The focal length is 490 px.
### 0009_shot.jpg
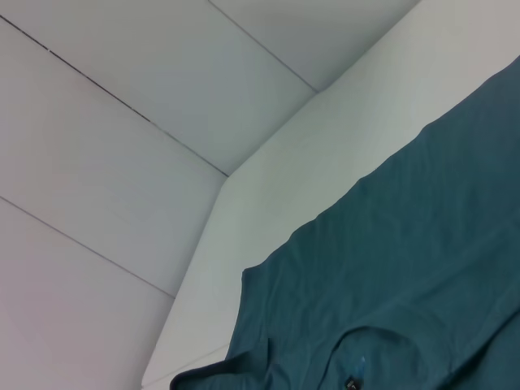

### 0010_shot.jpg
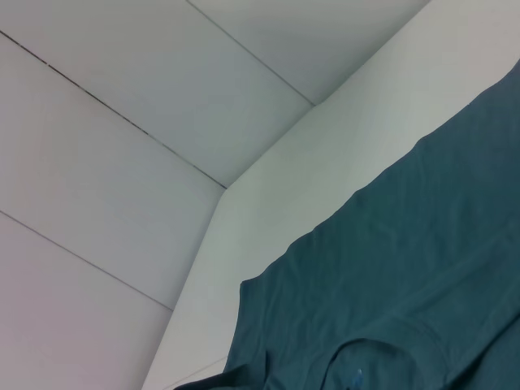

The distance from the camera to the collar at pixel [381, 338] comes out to 44.7 centimeters.
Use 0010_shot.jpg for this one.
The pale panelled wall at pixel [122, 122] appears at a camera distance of 127.0 centimeters.
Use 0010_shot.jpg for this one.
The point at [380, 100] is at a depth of 80.4 centimeters.
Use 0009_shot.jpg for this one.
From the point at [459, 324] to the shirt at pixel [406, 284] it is 8.8 centimeters.
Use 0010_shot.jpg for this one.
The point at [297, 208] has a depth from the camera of 83.4 centimeters.
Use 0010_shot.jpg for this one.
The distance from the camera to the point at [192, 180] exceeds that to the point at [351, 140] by 51.6 centimeters.
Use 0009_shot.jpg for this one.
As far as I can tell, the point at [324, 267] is 61.7 centimeters from the camera.
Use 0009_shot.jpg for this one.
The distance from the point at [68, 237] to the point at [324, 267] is 65.1 centimeters.
